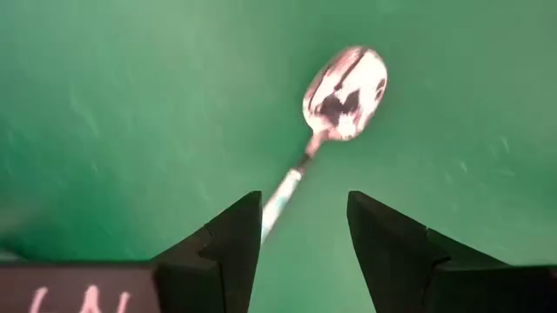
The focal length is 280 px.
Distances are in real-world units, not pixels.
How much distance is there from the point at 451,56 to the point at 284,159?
0.361ft

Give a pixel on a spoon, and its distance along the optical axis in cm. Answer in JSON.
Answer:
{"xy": [335, 103], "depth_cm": 15.0}

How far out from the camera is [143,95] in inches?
6.70

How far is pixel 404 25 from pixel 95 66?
18.1 centimetres

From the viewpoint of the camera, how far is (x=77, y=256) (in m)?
0.20

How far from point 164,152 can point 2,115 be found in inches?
4.24

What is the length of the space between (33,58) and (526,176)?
0.30 m

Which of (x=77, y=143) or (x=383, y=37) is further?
(x=77, y=143)

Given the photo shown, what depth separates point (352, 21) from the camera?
15.4 cm

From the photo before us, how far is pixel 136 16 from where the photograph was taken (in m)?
0.16

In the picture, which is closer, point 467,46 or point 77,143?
point 467,46

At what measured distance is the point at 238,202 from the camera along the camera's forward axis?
0.10 m

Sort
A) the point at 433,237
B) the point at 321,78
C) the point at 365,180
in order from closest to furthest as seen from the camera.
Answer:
1. the point at 433,237
2. the point at 321,78
3. the point at 365,180

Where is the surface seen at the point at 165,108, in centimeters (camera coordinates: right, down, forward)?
(-7.0, -3.1, 17.1)

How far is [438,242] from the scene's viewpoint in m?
0.07

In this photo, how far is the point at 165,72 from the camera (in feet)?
0.55

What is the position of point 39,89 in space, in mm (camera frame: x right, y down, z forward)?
(-150, -44, 173)

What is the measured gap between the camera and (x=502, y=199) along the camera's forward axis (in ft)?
0.56
